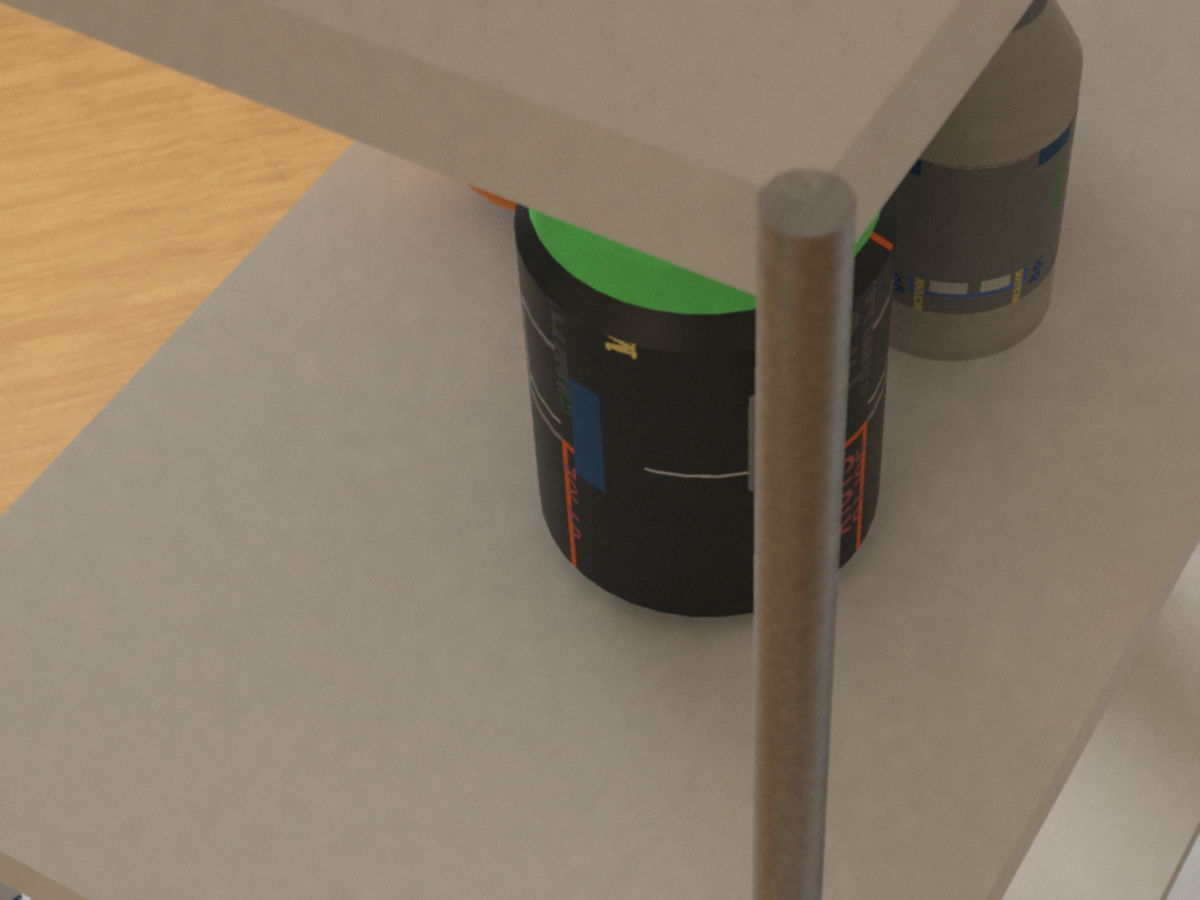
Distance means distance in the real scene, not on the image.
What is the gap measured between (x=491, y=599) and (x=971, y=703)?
3.91 inches

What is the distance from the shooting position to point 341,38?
24.5cm

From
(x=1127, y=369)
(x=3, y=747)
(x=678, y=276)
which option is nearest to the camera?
(x=678, y=276)

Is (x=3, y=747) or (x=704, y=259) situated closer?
(x=704, y=259)

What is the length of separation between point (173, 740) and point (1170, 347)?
0.231 meters

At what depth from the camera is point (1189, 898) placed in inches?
39.78

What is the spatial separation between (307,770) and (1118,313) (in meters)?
0.208

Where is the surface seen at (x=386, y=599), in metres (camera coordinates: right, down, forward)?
(-0.044, 0.031, 0.508)

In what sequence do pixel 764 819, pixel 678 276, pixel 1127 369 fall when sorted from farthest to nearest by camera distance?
pixel 1127 369 → pixel 678 276 → pixel 764 819

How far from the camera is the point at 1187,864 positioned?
1.021 meters

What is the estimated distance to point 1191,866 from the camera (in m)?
1.020

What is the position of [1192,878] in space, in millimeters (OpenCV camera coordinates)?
(243, 176, 1016)

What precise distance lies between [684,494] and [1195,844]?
62.6 centimetres

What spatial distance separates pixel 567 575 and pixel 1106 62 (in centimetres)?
20.2

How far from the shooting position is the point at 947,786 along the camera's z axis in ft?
1.552

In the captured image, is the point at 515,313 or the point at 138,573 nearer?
the point at 138,573

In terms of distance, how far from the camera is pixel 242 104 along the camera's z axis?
2346mm

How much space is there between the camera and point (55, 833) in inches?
18.69

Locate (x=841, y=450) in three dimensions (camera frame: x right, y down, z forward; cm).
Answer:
(2.4, 0.0, 24.9)

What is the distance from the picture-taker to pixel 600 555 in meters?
0.492

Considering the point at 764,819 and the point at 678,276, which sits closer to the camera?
the point at 764,819

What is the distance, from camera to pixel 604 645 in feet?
1.634

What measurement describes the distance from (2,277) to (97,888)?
1.812m
